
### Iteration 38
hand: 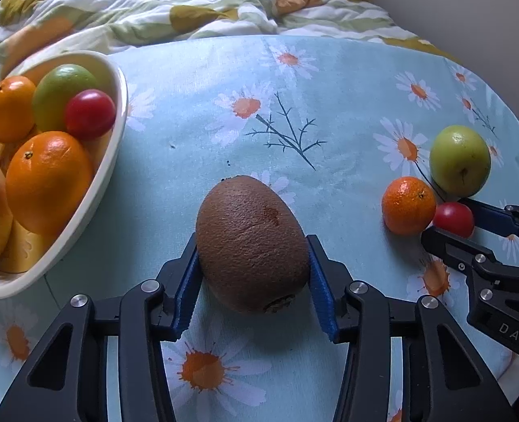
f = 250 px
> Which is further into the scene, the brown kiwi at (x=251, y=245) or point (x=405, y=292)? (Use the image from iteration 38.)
point (x=405, y=292)
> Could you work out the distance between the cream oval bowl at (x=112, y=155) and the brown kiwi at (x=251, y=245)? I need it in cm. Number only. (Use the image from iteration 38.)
7.9

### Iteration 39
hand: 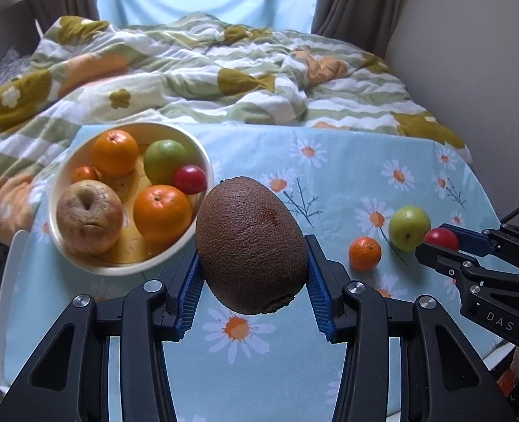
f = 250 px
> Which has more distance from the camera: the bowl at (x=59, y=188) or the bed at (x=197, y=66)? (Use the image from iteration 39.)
bed
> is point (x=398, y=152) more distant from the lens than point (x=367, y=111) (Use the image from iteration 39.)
no
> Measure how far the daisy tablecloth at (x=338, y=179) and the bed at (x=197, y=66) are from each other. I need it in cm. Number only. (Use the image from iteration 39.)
61.8
